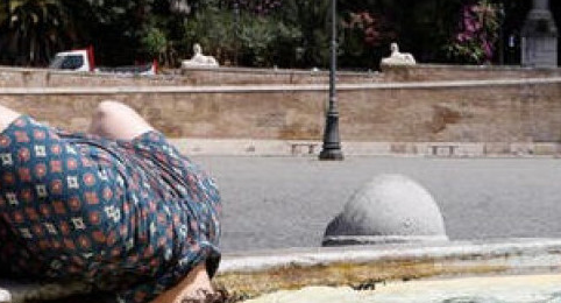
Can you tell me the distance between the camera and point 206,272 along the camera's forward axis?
191 inches

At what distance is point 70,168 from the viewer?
4.19 meters

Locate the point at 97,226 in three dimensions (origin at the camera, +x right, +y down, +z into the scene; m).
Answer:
(-0.55, 0.22, 4.26)

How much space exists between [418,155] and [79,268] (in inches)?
1124

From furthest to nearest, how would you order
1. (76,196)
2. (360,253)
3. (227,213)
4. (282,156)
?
(282,156) → (227,213) → (360,253) → (76,196)

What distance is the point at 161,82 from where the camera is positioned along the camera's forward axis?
36.4 m

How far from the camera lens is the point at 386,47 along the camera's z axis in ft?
153

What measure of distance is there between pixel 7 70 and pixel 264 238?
25.1m

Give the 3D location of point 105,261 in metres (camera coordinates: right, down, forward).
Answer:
(-0.55, 0.34, 4.45)

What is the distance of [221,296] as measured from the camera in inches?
189

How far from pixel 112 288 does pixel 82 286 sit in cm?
11

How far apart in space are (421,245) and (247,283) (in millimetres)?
1181

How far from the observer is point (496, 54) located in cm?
4828

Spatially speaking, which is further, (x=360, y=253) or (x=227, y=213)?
(x=227, y=213)

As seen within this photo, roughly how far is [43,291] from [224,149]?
29.0 metres

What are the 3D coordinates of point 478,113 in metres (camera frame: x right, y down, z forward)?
(4.85, -0.92, 34.23)

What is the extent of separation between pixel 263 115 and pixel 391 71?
4040mm

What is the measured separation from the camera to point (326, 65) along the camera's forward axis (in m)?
44.9

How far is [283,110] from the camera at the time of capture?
113 ft

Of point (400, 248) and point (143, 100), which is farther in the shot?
point (143, 100)

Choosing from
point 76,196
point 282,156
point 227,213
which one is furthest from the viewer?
point 282,156

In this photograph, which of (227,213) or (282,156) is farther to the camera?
(282,156)

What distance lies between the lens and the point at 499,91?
34192 mm
